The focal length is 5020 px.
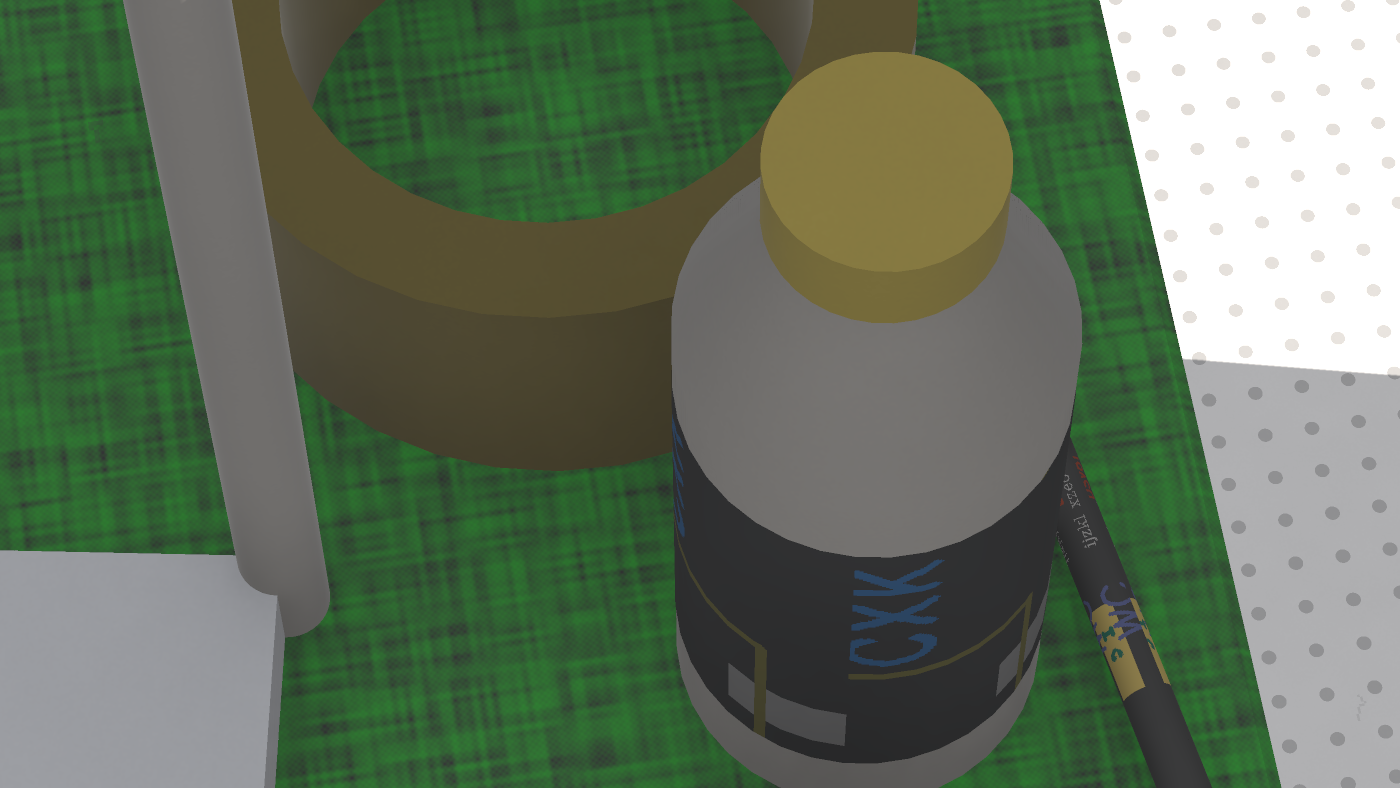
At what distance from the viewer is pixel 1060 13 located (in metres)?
0.76

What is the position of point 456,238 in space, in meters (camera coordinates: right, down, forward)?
(-0.034, -0.021, 0.692)

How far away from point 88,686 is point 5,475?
45 mm

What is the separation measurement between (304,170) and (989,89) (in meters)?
0.12

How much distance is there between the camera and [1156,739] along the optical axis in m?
0.70

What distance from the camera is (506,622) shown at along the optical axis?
0.72 meters

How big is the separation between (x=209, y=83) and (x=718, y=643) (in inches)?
5.32

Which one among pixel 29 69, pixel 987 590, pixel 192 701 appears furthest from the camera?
pixel 29 69

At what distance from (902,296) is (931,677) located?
0.299 ft

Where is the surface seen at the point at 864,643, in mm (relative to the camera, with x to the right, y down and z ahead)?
(22, 33, 656)

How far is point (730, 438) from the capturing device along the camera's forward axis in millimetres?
623

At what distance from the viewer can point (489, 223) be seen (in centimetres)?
69.3

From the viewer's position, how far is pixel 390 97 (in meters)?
0.76

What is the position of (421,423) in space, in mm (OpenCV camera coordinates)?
(-40, 4, 723)

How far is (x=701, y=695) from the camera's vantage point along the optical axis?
0.70 metres

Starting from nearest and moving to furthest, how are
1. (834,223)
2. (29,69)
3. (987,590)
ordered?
1. (834,223)
2. (987,590)
3. (29,69)

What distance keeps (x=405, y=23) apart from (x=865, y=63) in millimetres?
177

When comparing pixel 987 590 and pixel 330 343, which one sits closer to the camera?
pixel 987 590

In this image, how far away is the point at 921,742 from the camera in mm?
689

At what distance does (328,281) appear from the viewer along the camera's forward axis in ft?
2.29

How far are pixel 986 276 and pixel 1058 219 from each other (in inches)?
5.82
